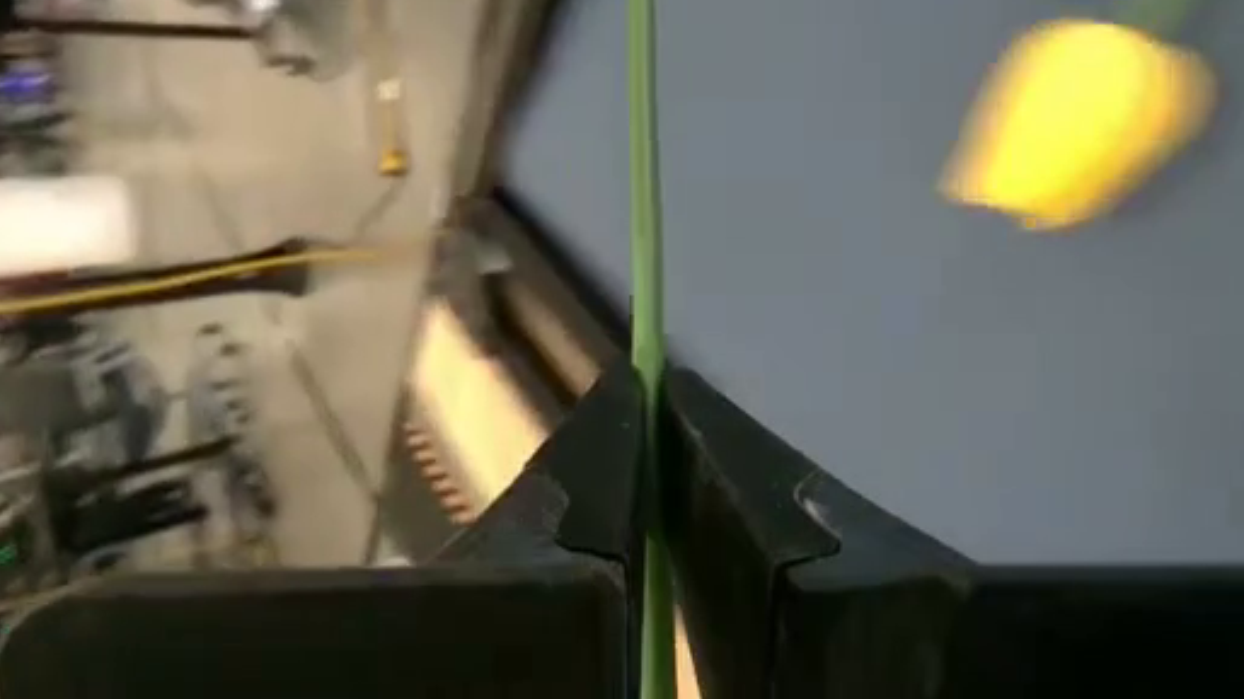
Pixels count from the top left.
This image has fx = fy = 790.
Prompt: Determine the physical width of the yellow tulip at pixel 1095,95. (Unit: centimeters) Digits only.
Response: 4.6

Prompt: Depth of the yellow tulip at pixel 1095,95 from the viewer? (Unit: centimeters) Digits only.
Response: 18.5

